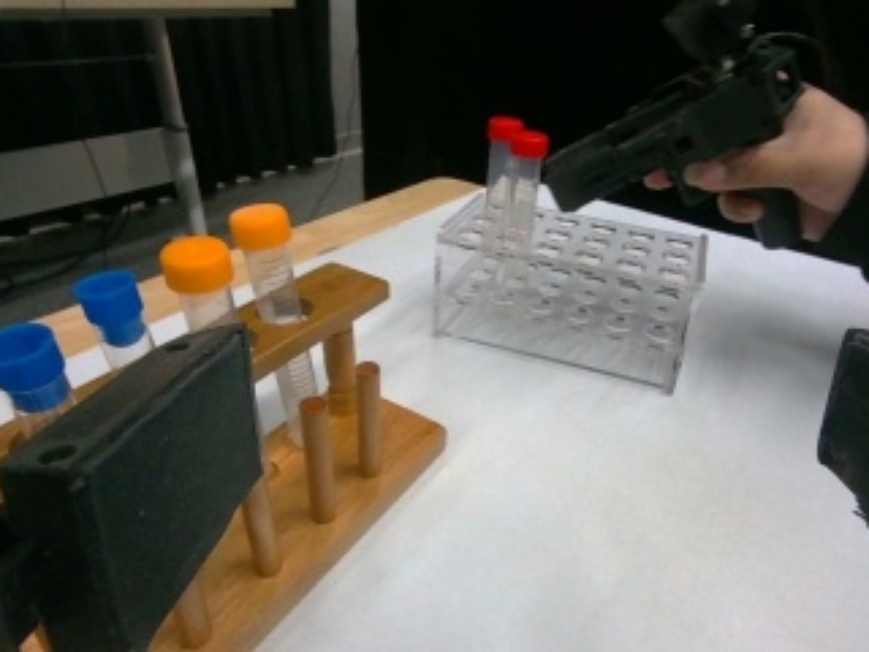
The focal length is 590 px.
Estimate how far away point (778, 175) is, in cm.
31.0
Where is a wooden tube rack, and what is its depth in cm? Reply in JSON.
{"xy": [376, 468], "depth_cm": 25.5}
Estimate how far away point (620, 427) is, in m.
0.32
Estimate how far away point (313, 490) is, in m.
0.23
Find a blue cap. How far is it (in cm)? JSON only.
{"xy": [104, 292], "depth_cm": 17.3}
